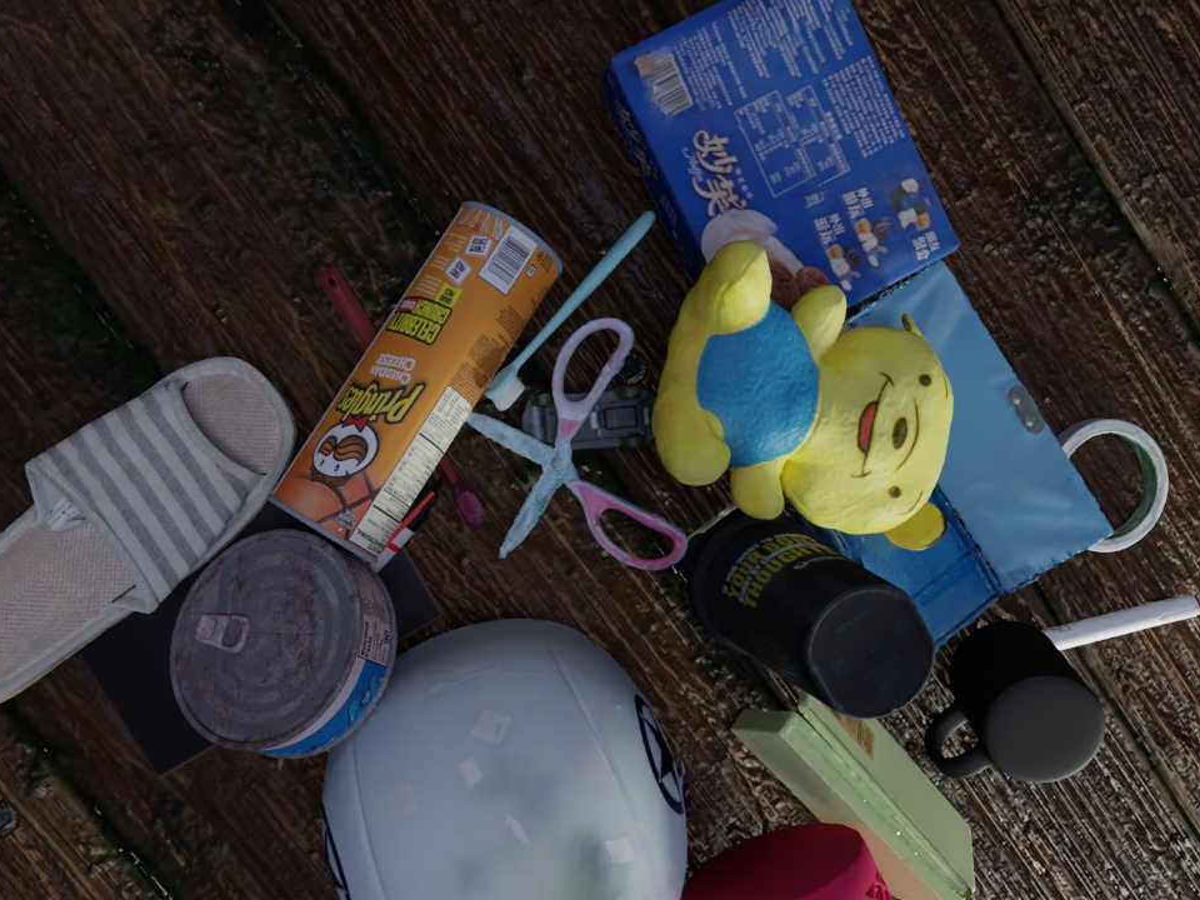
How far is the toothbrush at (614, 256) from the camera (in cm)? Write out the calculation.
Opposite edges: (653, 211), (493, 403)
True size across the line of sight ≈ 15.7 cm
Size in the image = √((653 - 493)² + (403 - 211)²) = 250 px
Focal length ≈ 1150 px
Depth = focal length · true size / size in the image = 1150 · 15.7 / 250 = 72.2 cm
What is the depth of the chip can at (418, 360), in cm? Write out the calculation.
Opposite edges: (521, 223), (318, 533)
True size across the line of sight ≈ 22.5 cm
Size in the image = √((521 - 318)² + (533 - 223)²) = 371 px
Depth = focal length · true size / size in the image = 1150 · 22.5 / 371 = 69.7 cm
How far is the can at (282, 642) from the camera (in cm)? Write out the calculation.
Opposite edges: (282, 528), (282, 758)
True size across the line of sight ≈ 13.7 cm
Size in the image = 758 - 528 = 230 px
Depth = focal length · true size / size in the image = 1150 · 13.7 / 230 = 68.5 cm
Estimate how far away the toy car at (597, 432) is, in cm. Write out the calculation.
Opposite edges: (521, 424), (651, 414)
True size across the line of sight ≈ 8.5 cm
Size in the image = √((651 - 521)² + (424 - 414)²) = 130 px
Depth = focal length · true size / size in the image = 1150 · 8.5 / 130 = 75.2 cm
